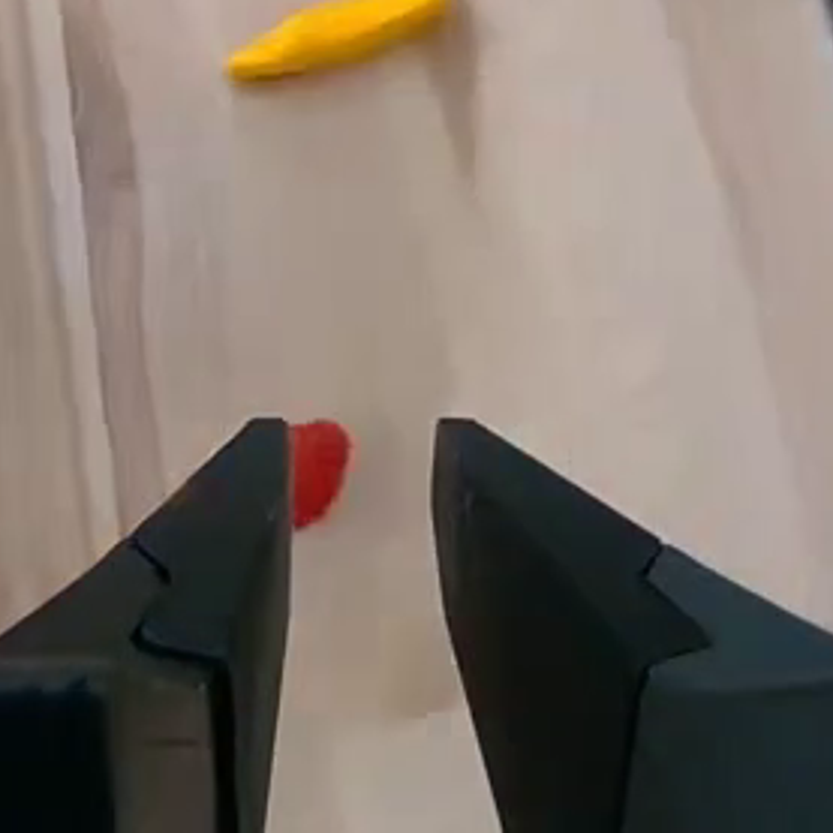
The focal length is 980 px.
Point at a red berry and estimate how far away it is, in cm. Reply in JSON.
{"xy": [320, 440], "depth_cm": 23.9}
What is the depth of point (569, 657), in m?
0.071
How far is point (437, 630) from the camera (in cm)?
23.8
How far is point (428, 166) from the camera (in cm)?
27.1
